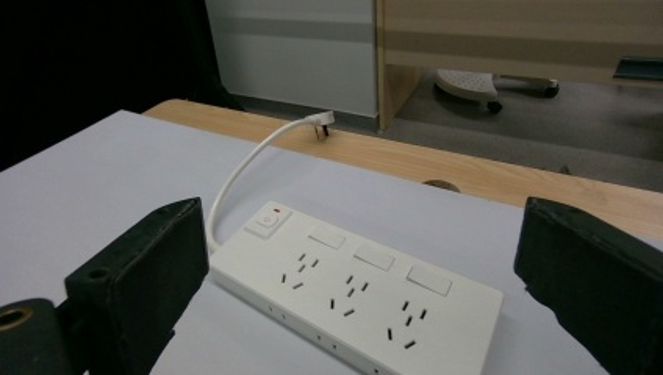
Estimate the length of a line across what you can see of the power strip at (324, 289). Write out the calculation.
Actual size ~ 21.2 cm
Opposite edges: (218, 247), (485, 353)
Size in pixels = sqrt((485 - 218)**2 + (353 - 247)**2) = 287 px
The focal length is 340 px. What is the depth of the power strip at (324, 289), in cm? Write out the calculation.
Depth = focal length * actual size / size in pixels = 340 * 21.2 / 287 = 25.1 cm
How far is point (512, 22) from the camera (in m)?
1.13
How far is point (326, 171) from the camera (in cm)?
39.6
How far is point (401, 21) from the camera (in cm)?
129.0
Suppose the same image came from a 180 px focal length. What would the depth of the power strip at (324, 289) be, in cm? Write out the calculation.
Depth = focal length * actual size / size in pixels = 180 * 21.2 / 287 = 13.3 cm
